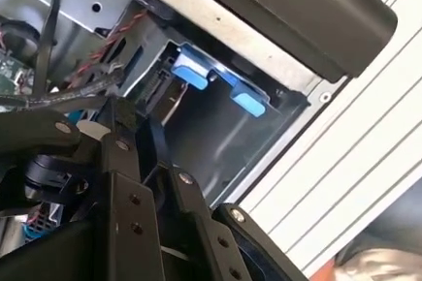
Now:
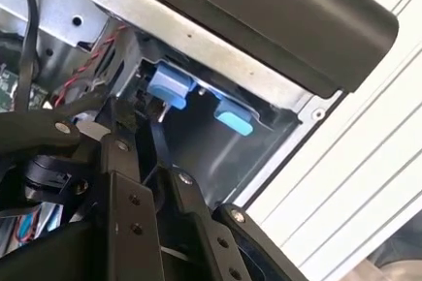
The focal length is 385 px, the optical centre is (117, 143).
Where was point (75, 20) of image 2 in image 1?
[94, 7]
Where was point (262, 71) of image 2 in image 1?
[279, 55]
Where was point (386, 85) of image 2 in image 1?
[365, 87]
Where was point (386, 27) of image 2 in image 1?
[386, 20]
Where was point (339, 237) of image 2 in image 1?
[316, 231]
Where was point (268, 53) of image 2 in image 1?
[286, 39]
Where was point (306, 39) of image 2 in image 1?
[320, 27]
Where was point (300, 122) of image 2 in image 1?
[308, 104]
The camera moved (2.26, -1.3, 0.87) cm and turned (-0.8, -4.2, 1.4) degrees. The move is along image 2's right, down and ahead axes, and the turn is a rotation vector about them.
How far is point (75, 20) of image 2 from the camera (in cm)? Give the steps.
Same point in image 1: (94, 7)
Lens distortion: small
Corrected for the turn = (94, 7) rotated by (0.8, 4.2, -1.4) degrees = (119, 1)
Parallax in x = 119 - 75 = 44 px
Pixels from centre = 119 - 117 = 2 px
Depth = (focal length · move right - pixels from centre · move ahead) / parallax = (385 · 2.26 - 2 · 0.87) / 44 = (870.1 - 1.74) / 44 = 868.36 / 44 = 19.7 cm
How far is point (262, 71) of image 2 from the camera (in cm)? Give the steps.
Same point in image 1: (279, 55)
Lens distortion: small
Corrected for the turn = (279, 55) rotated by (0.8, 4.2, -1.4) degrees = (312, 42)
Parallax in x = 312 - 262 = 50 px
Pixels from centre = 312 - 117 = 195 px
Depth = (focal length · move right - pixels from centre · move ahead) / parallax = (385 · 2.26 - 195 · 0.87) / 50 = (870.1 - 169.65) / 50 = 700.45 / 50 = 14.0 cm
